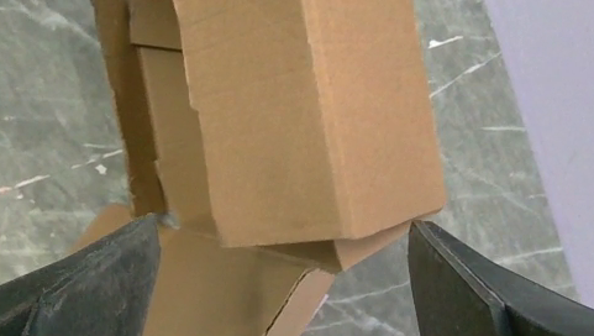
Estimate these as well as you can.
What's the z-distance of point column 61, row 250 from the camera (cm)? 40.7 centimeters
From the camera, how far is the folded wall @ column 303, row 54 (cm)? 19.3 centimeters
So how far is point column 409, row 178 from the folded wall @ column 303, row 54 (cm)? 6.8 centimeters
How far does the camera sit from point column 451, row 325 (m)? 0.104 meters
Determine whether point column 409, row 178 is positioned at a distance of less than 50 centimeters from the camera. Yes
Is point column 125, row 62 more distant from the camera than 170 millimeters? Yes
